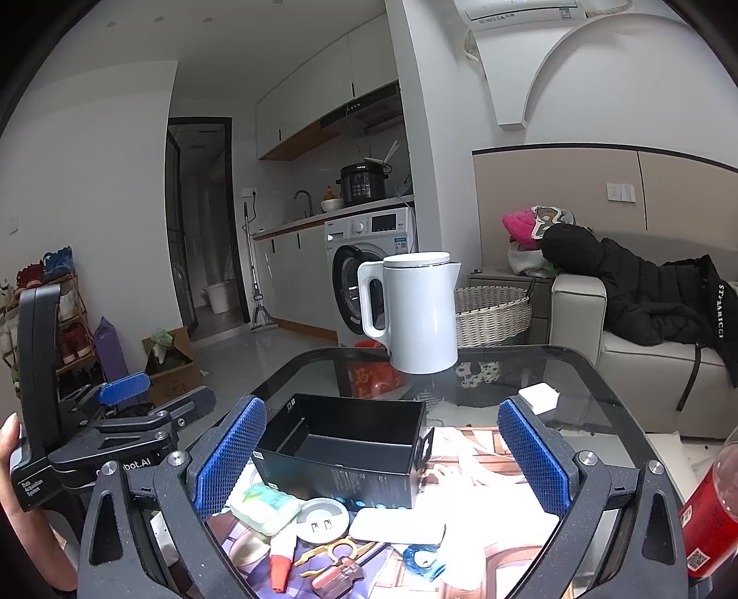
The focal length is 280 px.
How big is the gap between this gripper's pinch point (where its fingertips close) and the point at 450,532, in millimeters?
195

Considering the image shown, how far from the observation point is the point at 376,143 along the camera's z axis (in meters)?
1.87

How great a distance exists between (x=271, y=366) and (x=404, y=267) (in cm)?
145.6

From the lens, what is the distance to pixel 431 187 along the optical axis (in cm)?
116.5

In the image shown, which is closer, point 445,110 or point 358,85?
point 445,110

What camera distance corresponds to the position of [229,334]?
234.4 cm

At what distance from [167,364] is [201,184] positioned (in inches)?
95.56

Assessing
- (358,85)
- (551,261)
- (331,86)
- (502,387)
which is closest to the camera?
(502,387)

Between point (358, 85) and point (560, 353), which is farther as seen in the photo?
point (358, 85)

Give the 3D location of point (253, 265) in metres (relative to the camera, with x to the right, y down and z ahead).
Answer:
(-1.204, -0.508, 2.436)

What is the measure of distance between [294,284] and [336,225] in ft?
2.59

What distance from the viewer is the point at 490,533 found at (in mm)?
196

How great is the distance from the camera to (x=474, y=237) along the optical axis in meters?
1.52

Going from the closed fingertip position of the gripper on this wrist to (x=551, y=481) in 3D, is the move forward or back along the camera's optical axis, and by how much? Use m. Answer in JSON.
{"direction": "back", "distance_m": 0.064}

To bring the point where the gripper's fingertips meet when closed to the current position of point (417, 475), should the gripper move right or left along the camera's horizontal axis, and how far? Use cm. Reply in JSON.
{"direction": "right", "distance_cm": 3.5}

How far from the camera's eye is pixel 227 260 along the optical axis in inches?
125.64

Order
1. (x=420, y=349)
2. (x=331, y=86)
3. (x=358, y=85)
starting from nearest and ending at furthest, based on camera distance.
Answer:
(x=420, y=349) → (x=358, y=85) → (x=331, y=86)

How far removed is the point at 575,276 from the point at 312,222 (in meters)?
1.58

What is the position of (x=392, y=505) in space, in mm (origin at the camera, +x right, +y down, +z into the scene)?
(10, 177, 228)

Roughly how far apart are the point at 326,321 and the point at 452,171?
1.30m

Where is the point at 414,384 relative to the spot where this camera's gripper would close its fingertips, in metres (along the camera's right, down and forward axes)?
(0.058, 0.081, 0.378)

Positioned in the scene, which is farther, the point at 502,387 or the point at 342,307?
the point at 342,307

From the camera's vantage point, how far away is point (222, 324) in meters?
2.58

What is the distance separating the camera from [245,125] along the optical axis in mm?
2068

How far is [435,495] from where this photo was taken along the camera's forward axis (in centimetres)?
25.7

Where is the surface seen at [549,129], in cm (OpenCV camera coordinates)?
(95.9, -109.2, 113.3)

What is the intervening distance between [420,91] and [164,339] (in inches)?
71.32
